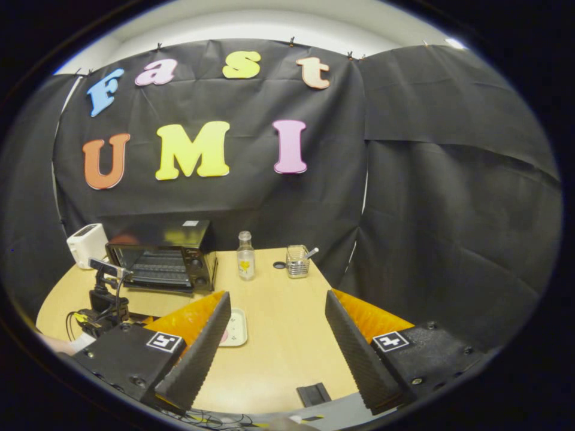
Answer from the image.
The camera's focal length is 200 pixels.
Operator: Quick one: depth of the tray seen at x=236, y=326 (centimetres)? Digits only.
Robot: 40.9
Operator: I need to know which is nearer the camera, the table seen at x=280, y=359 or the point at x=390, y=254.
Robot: table seen at x=280, y=359
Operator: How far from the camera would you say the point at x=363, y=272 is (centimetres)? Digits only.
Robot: 100.9
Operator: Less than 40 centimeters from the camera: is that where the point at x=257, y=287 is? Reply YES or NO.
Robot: NO.
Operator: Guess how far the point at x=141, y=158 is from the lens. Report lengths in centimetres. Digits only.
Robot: 67.0
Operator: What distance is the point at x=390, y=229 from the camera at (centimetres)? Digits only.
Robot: 84.5
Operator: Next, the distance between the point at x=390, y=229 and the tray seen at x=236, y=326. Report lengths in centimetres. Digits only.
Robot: 81.7
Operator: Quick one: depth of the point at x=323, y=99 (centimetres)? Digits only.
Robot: 83.9
